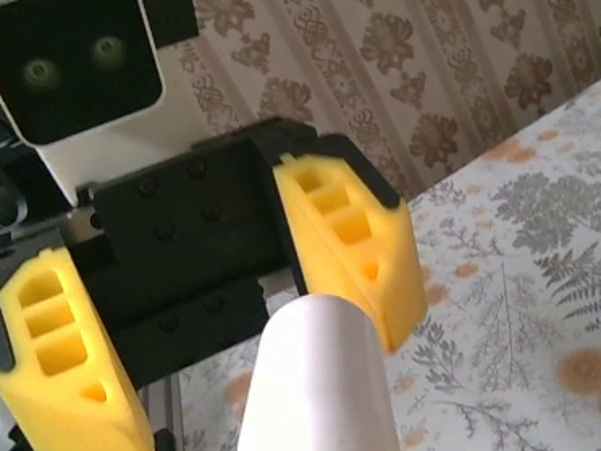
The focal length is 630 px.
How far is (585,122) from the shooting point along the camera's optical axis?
687 millimetres

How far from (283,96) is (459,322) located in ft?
1.173

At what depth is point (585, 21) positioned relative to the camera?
0.795 meters

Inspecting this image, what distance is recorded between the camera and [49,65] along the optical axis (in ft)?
0.516

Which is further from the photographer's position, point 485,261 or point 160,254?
point 485,261

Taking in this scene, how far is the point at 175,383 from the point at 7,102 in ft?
1.889

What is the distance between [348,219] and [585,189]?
49.6 cm

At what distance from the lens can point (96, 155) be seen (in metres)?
0.189

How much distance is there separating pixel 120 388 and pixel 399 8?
27.19 inches

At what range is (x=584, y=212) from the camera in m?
0.564

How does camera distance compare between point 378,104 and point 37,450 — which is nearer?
point 37,450

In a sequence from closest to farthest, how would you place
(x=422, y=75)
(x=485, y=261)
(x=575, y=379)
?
(x=575, y=379)
(x=485, y=261)
(x=422, y=75)

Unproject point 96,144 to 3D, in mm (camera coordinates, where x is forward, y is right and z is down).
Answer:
(188, -60, -23)

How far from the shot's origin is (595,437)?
0.379 meters

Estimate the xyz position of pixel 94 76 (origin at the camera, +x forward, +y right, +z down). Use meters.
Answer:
(0.162, -0.052, -0.037)

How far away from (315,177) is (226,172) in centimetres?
3.0

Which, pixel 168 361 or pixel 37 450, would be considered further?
pixel 168 361

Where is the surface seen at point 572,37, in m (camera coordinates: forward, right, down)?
(0.800, 0.343, -0.235)

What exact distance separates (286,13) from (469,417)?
0.486m

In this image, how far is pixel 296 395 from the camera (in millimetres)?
76

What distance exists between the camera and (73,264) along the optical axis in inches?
6.40

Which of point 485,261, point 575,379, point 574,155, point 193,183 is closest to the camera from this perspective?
point 193,183

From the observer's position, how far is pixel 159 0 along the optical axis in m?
0.178
